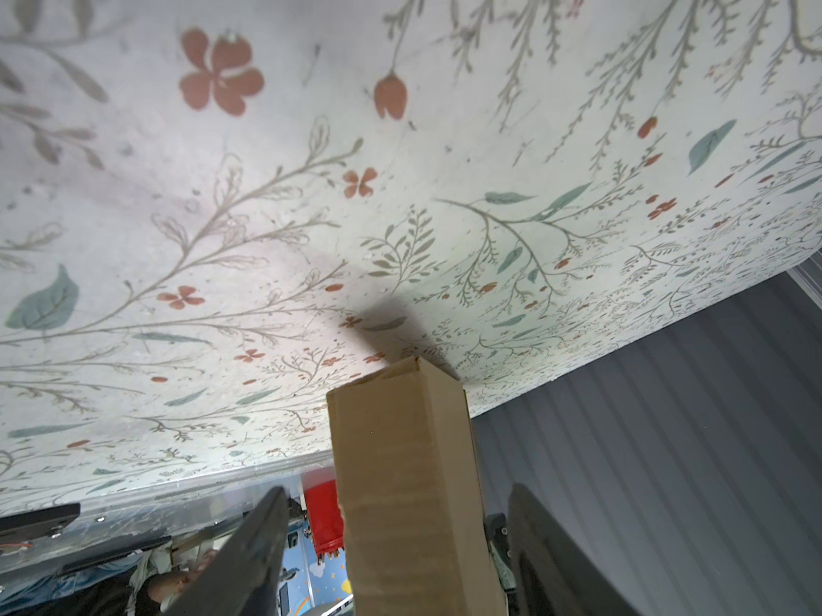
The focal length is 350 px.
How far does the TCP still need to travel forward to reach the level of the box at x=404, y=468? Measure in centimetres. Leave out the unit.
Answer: 4.6
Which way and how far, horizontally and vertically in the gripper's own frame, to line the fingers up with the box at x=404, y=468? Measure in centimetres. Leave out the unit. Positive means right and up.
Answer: [0.5, -4.1]
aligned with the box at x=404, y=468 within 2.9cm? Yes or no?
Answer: No.
